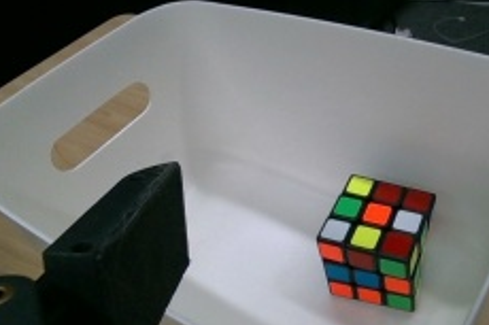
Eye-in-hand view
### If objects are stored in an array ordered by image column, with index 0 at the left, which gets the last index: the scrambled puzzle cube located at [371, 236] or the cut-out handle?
the scrambled puzzle cube

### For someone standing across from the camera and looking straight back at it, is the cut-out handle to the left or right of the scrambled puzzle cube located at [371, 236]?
right

